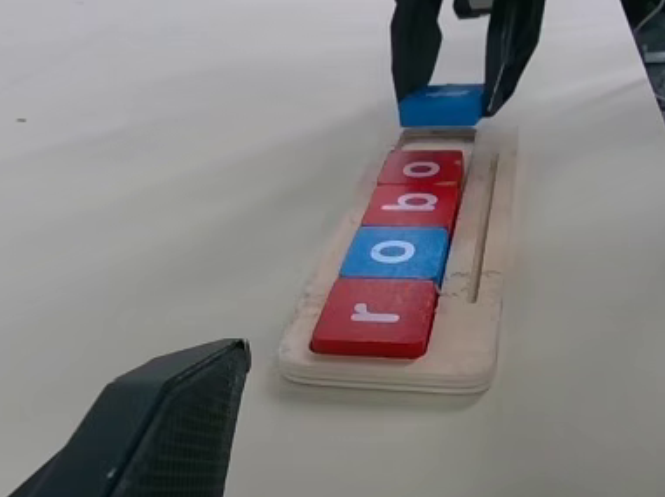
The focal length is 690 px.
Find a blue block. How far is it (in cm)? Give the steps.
Location: (384, 251)
Edge pixels: (349, 249), (445, 256)
Apparent span = √((445 − 349)² + (256 − 249)²) = 96 px
Real span ≈ 3.0 cm
Depth = focal length × real span ÷ apparent span = 690 × 3.0 ÷ 96 = 21.6 cm
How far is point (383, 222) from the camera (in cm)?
22.5
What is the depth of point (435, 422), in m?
0.167
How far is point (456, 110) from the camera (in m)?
0.282
